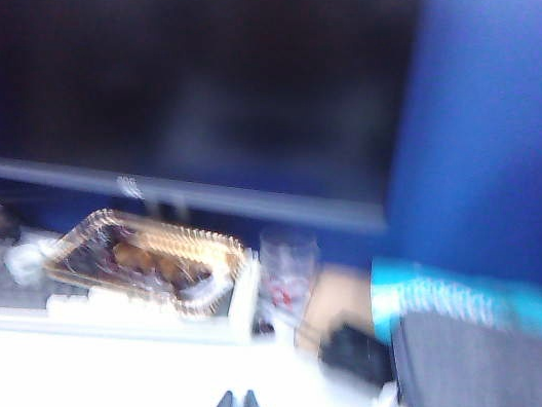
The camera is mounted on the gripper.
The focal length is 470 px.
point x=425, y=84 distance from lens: 559 mm.
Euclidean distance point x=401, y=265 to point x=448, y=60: 285 mm.
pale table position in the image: x=102, y=390
